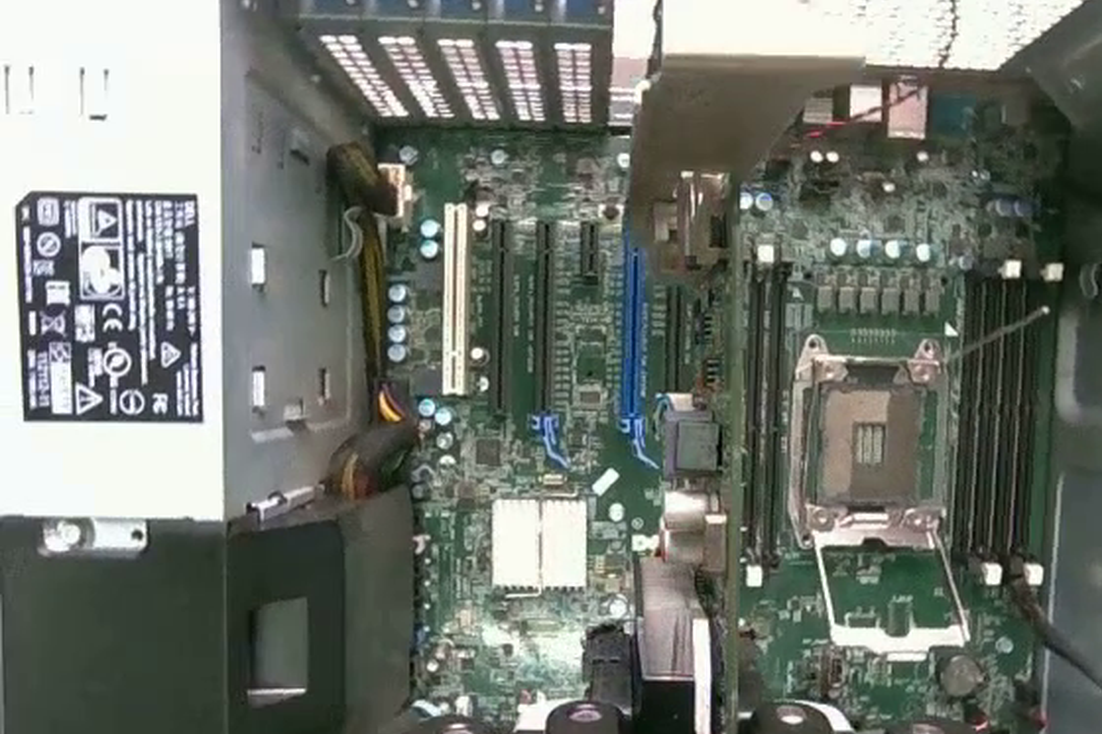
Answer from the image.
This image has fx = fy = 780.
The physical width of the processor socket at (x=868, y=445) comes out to 0.08 meters.
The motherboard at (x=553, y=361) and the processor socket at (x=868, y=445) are 0.16 meters apart.
